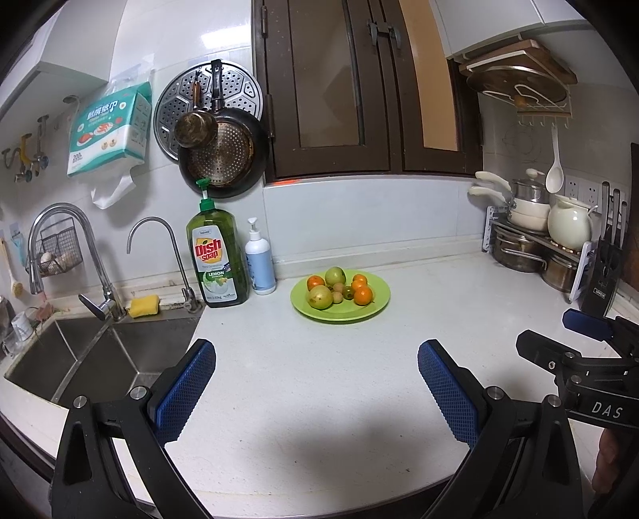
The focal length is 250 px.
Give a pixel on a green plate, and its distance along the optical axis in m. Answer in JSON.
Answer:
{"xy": [375, 305], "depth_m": 0.484}

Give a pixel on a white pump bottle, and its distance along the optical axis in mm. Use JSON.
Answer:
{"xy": [260, 260], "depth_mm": 550}

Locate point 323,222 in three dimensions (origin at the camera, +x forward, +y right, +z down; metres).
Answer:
(0.635, 0.019, -0.128)

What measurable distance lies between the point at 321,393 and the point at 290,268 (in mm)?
394

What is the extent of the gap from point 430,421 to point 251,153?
59.9 cm

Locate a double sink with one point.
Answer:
(100, 355)

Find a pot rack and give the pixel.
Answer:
(535, 239)

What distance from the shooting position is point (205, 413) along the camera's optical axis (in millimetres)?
281

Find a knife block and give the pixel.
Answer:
(602, 272)

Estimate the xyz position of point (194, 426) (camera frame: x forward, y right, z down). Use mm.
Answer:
(259, -169, 214)

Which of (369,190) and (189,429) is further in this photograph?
(369,190)

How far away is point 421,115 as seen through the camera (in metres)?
0.605

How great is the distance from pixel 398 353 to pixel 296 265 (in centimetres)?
37.4

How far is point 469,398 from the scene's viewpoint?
0.062m

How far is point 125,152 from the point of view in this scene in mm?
368

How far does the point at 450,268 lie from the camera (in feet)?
2.102

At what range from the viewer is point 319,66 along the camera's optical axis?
52.5cm

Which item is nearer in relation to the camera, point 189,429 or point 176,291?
point 189,429

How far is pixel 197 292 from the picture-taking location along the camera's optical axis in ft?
1.940

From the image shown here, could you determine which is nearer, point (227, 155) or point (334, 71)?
point (227, 155)

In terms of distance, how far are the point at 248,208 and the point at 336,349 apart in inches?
15.93

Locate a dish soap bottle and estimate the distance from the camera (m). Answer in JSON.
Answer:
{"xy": [217, 255], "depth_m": 0.495}

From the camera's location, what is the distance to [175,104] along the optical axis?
0.435m
